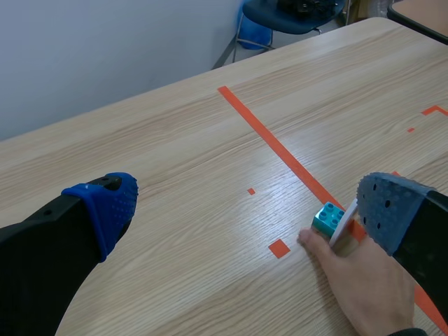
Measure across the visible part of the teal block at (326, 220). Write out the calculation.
Real size ≈ 3.8 cm
Edges: (320, 231), (335, 206)
Apparent size = √((335 - 320)² + (231 - 206)²) = 29 px
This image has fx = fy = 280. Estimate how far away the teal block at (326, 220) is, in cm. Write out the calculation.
Distance from the camera = focal length · real size / apparent size = 280 · 3.8 / 29 = 36.7 cm
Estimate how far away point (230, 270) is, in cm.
32.6
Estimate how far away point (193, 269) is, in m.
0.327
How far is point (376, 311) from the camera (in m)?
0.252
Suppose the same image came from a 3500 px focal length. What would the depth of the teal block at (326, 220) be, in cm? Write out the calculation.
Distance from the camera = focal length · real size / apparent size = 3500 · 3.8 / 29 = 458.6 cm
